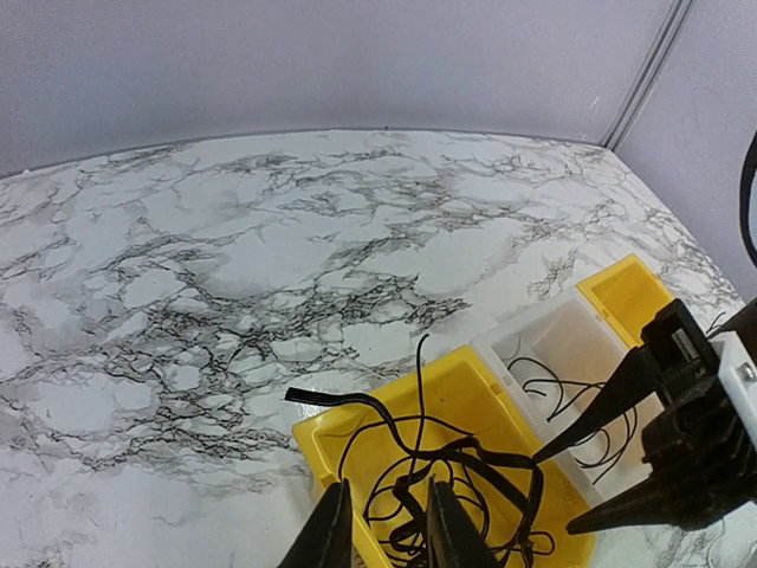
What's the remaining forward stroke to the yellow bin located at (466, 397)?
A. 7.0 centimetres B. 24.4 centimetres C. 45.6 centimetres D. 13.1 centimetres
D.
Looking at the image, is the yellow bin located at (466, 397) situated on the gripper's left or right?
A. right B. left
A.
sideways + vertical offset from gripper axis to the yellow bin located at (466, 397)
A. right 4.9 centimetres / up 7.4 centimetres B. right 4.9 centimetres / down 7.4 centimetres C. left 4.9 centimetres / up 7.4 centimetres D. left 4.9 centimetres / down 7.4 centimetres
B.
